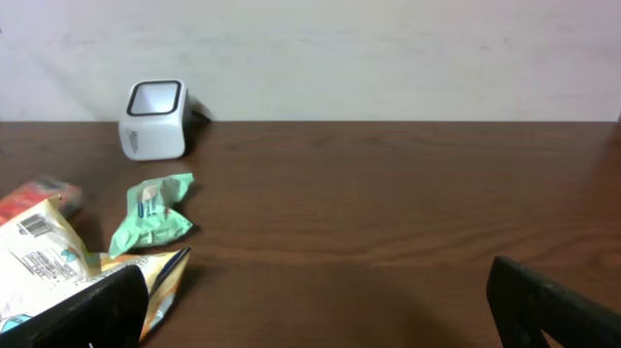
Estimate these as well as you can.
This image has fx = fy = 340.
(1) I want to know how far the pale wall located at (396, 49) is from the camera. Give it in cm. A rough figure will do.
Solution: Approx. 54 cm
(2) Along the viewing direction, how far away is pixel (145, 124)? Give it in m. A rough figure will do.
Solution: Approx. 0.46 m
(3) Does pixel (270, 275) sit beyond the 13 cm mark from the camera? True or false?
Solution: True
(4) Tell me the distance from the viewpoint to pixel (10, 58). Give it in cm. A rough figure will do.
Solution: Approx. 56 cm
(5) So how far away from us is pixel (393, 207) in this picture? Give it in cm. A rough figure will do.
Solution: Approx. 38 cm
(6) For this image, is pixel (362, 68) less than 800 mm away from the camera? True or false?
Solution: True
